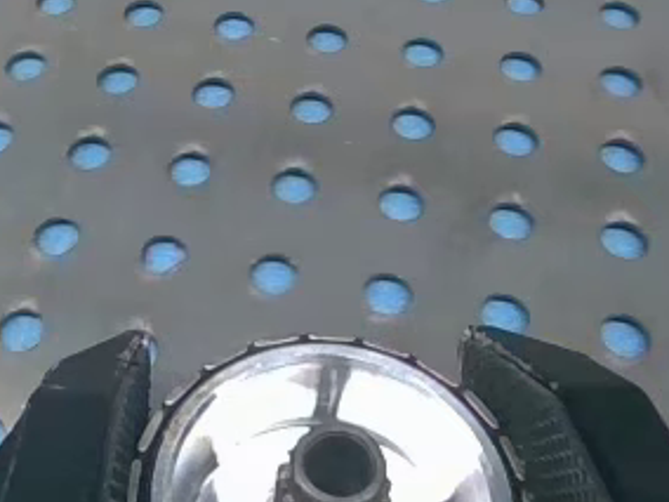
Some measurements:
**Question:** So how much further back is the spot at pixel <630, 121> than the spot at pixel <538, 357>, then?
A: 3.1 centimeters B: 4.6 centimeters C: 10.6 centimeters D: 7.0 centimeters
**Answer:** D

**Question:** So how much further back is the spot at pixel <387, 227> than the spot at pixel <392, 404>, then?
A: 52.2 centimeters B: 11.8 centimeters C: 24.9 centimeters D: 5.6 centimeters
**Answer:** D

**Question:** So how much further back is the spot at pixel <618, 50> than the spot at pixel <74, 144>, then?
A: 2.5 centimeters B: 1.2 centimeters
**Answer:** A

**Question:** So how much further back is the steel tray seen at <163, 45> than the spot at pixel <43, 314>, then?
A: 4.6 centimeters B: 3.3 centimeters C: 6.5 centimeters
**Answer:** B

